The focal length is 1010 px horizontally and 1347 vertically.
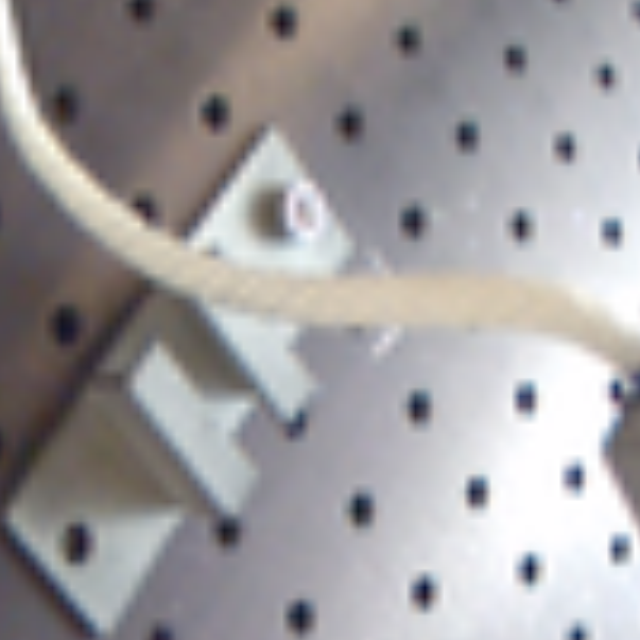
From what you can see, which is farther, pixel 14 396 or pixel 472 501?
pixel 472 501

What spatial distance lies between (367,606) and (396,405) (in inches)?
1.47

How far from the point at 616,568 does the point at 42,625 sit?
0.164 metres

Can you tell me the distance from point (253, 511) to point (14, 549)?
55mm

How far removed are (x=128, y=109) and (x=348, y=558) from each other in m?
0.093

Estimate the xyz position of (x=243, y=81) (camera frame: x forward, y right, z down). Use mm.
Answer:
(226, -18, -41)

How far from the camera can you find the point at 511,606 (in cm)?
25.9

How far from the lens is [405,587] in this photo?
0.799ft

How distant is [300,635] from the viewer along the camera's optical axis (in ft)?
0.761

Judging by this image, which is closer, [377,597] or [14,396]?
[14,396]

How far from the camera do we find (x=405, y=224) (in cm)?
26.4

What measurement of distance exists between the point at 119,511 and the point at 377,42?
0.345 ft

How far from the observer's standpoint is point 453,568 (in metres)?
0.251

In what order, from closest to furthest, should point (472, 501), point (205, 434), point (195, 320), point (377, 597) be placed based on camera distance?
point (205, 434) < point (195, 320) < point (377, 597) < point (472, 501)

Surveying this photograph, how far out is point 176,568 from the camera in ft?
0.706

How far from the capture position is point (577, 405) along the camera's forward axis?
273 millimetres

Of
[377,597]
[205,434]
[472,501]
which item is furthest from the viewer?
[472,501]

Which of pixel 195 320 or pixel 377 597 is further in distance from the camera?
pixel 377 597

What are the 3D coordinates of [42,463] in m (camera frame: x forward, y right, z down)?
(0.197, -0.056, 0.021)

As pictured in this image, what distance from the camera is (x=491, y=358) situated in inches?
10.20

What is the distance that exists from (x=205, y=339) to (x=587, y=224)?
120 mm

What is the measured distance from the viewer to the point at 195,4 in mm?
221

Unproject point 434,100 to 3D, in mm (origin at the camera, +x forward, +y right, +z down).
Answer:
(252, 29, -42)
